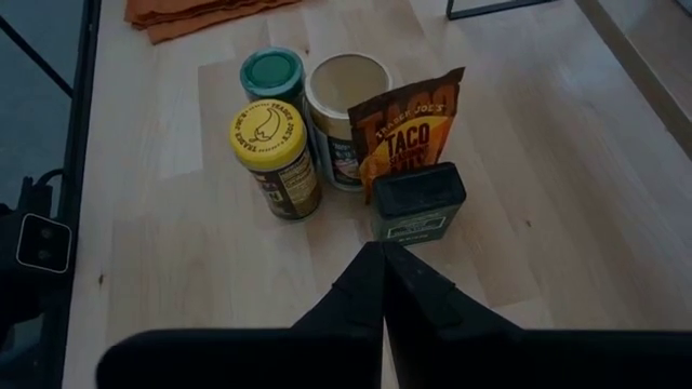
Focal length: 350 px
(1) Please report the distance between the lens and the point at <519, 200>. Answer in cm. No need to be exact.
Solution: Around 31 centimetres.
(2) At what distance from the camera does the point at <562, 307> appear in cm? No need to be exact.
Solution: Around 27 centimetres.
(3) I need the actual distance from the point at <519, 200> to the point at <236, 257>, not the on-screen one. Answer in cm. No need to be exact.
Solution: Around 26 centimetres.
